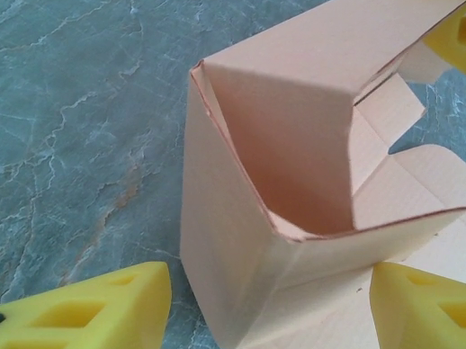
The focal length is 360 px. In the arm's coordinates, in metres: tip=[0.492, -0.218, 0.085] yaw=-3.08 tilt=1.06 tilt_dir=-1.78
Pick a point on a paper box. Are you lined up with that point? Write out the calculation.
Paper box: pixel (304, 153)
Spot straight below the gripper: (270, 278)
Error right in the picture ≈ -0.010 m (as if seen from straight overhead; perspective puts the point's pixel right of the landing spot)
Error up in the picture ≈ 0.017 m
Picture right, in the arm's axes = (cos(yaw), sin(yaw)) = (cos(-3.08), sin(-3.08)) = (-0.998, -0.062)
Picture up, in the arm's axes = (-sin(yaw), cos(yaw)) = (0.062, -0.998)
Move = error right * picture right + error up * picture up = -0.010 * (-0.998, -0.062) + 0.017 * (0.062, -0.998) = (0.011, -0.016) m
Target = tip + move = (0.492, -0.218) + (0.011, -0.016) = (0.503, -0.234) m
Length of the move = sqrt(0.011^2 + (-0.016)^2) = 0.019 m
Lined up (within 0.02 m)? 0.019 < 0.02, so yes
